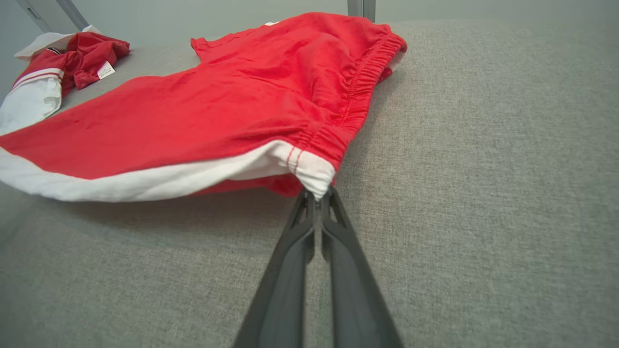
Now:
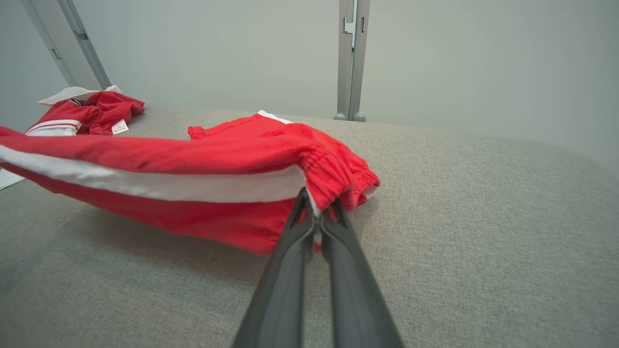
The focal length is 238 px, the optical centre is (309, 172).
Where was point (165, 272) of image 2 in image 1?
[166, 207]
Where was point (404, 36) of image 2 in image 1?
out of view
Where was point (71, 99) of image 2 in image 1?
[49, 48]
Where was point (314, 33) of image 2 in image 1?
out of view
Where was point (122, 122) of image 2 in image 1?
[106, 64]
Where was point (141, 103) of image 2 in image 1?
[125, 43]
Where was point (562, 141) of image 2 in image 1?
out of view
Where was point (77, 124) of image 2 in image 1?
[59, 73]
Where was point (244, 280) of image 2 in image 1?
[257, 206]
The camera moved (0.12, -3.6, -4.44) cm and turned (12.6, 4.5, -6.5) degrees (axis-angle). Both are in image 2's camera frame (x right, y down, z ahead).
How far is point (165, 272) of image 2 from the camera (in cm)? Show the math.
In image 1: (166, 207)
Lens distortion: small
Corrected for the turn = (166, 207) rotated by (-12.6, -4.5, 6.5) degrees = (124, 247)
Disparity in x = 124 - 165 = -41 px
Pixels from centre = 124 - 309 = -185 px
Depth = (focal length * move right - pixels from centre * move ahead) / disparity = (238 * 0.12 - (-185) * (-4.44)) / (-41) = (28.56 - 821.4) / (-41) = -792.84 / (-41) = 19.3 cm
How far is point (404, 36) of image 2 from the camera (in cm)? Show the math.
In image 1: out of view, so can't triangulate
Depth by eye: about 55.1 cm
